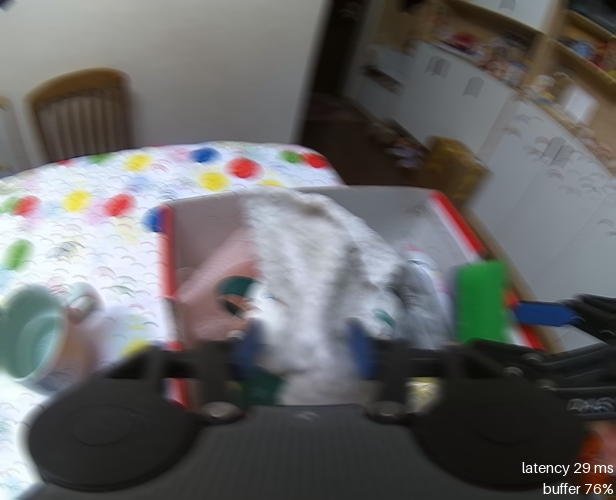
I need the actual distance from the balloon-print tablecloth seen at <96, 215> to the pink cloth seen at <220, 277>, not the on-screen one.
~25.8 centimeters
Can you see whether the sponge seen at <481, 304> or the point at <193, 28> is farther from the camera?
The point at <193, 28> is farther.
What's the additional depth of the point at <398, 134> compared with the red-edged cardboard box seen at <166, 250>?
Depth difference is 201.8 centimeters.
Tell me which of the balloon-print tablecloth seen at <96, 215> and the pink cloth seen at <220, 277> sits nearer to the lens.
That would be the pink cloth.
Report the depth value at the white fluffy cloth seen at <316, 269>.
Estimated at 15.7 centimeters.
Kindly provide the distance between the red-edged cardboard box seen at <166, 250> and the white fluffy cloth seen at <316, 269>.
About 10.0 centimeters.
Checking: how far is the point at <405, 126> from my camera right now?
203.8 centimeters, roughly.
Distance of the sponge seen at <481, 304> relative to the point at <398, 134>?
roughly 238.2 centimeters
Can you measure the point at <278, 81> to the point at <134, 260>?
approx 100.1 centimeters
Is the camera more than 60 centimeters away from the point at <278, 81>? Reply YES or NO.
YES
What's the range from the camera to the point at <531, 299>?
It's 130.0 centimeters away.
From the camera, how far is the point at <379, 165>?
Its depth is about 194.4 centimeters.
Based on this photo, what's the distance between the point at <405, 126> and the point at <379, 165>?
Estimated: 48.5 centimeters.
